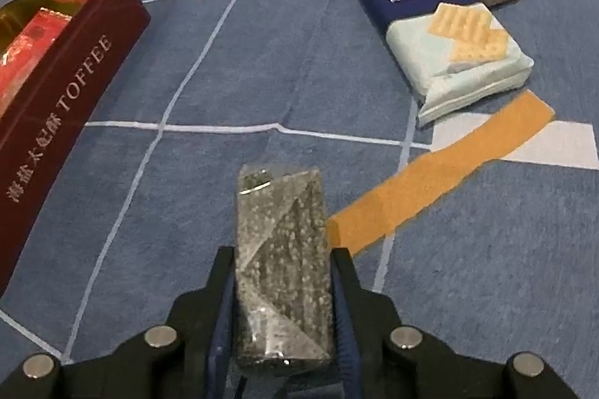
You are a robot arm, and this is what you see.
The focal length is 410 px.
Q1. how wide would u say the grey speckled packet is
(in centimetres)
A1. 2.6 cm

Q2. What depth would a depth sensor at the camera report for the grey speckled packet? (in centimetres)
A2. 11.2 cm

